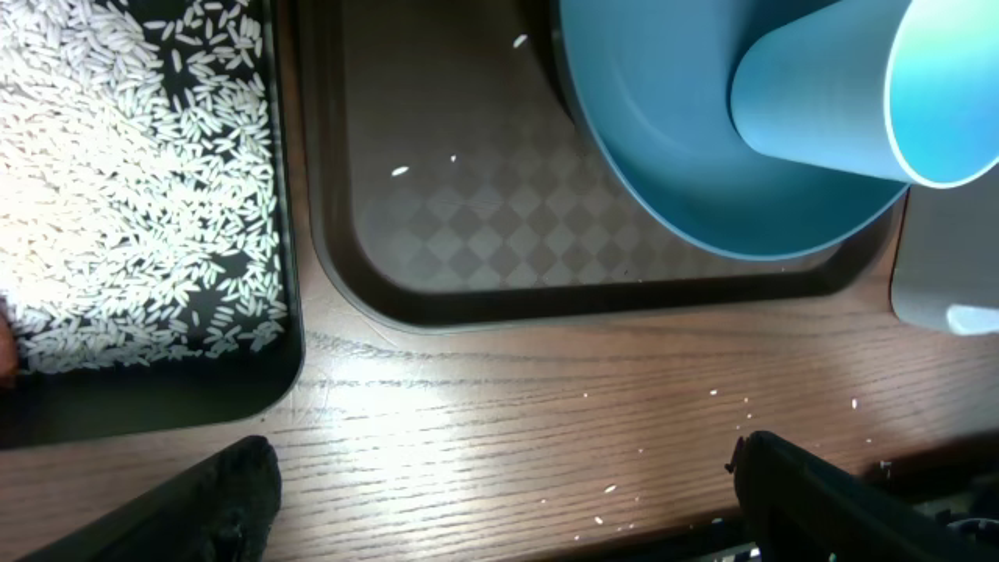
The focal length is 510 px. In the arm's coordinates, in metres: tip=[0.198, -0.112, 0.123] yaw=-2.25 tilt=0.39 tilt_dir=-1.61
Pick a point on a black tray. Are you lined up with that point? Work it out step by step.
Black tray: at (494, 239)
Going straight down, the gripper lands at: (405, 294)
Offset right in the picture ~ 0.039 m
Offset up in the picture ~ 0.021 m
Picture right, in the arm's axes = (cos(yaw), sin(yaw)) = (cos(-2.25), sin(-2.25)) = (-0.628, -0.778)
Picture up, in the arm's axes = (-sin(yaw), cos(yaw)) = (0.778, -0.628)
Move = offset right * picture right + offset up * picture up = 0.039 * (-0.628, -0.778) + 0.021 * (0.778, -0.628) = (-0.008, -0.044) m
New position = tip + move = (0.198, -0.112) + (-0.008, -0.044) = (0.190, -0.156) m
Length of the move = sqrt((-0.008)**2 + (-0.044)**2) = 0.045 m
Lined up (within 0.02 m)? 0.045 >= 0.02, so no
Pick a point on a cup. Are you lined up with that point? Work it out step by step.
Cup: at (865, 86)
Going straight down, the gripper lands at: (405, 294)
Offset right in the picture ~ 0.140 m
Offset up in the picture ~ 0.081 m
Picture right, in the arm's axes = (cos(yaw), sin(yaw)) = (cos(-2.25), sin(-2.25)) = (-0.628, -0.778)
Picture up, in the arm's axes = (-sin(yaw), cos(yaw)) = (0.778, -0.628)
Move = offset right * picture right + offset up * picture up = 0.140 * (-0.628, -0.778) + 0.081 * (0.778, -0.628) = (-0.025, -0.160) m
New position = tip + move = (0.198, -0.112) + (-0.025, -0.160) = (0.173, -0.272) m
Length of the move = sqrt((-0.025)**2 + (-0.160)**2) = 0.162 m
Lined up (within 0.02 m)? 0.162 >= 0.02, so no
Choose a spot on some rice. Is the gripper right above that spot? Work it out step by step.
Rice: at (136, 169)
Going straight down, the gripper lands at: (405, 294)
Offset right in the picture ~ -0.093 m
Offset up in the picture ~ 0.051 m
Picture right, in the arm's axes = (cos(yaw), sin(yaw)) = (cos(-2.25), sin(-2.25)) = (-0.628, -0.778)
Picture up, in the arm's axes = (-sin(yaw), cos(yaw)) = (0.778, -0.628)
Move = offset right * picture right + offset up * picture up = -0.093 * (-0.628, -0.778) + 0.051 * (0.778, -0.628) = (0.098, 0.040) m
New position = tip + move = (0.198, -0.112) + (0.098, 0.040) = (0.296, -0.072) m
Length of the move = sqrt(0.098**2 + 0.040**2) = 0.106 m
Lined up (within 0.02 m)? 0.106 >= 0.02, so no
